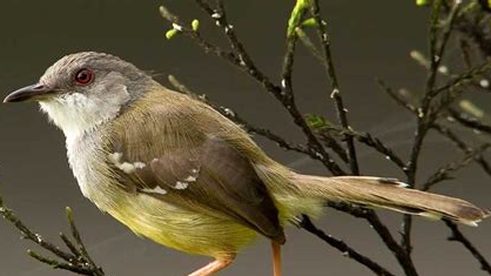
From this vantage point, how far off is the small bird at (194, 172), in inches? Just the number.
=> 13.8
